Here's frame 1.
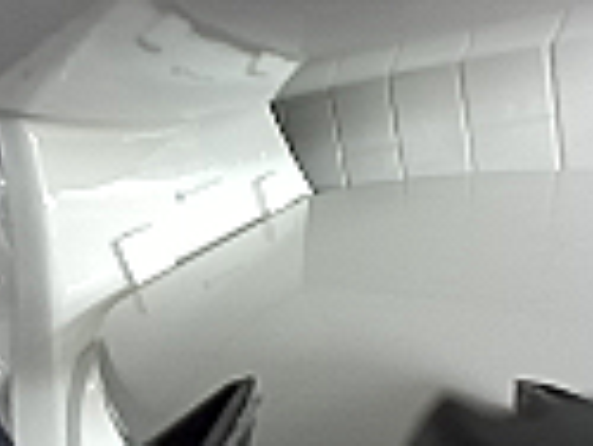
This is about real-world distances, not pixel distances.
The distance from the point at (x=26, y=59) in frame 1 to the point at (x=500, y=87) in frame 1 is 41.4 centimeters.
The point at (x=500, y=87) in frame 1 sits 43.6 centimeters from the camera.
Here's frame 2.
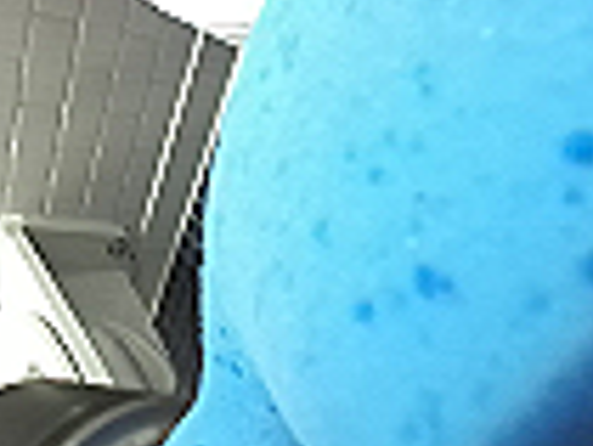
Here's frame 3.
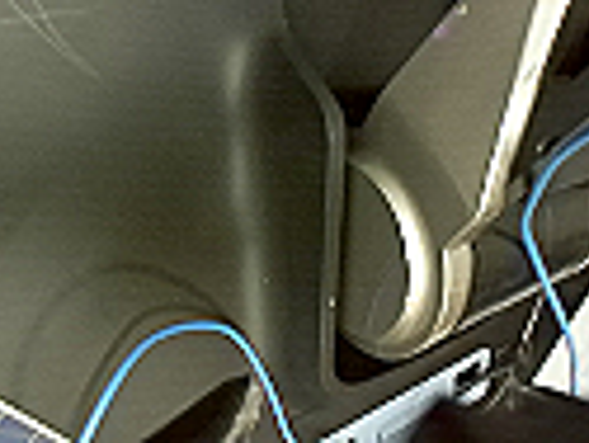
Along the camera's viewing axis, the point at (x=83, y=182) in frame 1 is 29.2 centimeters out.
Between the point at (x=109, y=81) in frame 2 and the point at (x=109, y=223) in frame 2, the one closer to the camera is the point at (x=109, y=81) in frame 2.
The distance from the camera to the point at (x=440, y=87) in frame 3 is 17.6 centimeters.
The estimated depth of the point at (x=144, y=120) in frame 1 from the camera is 31.4 centimeters.
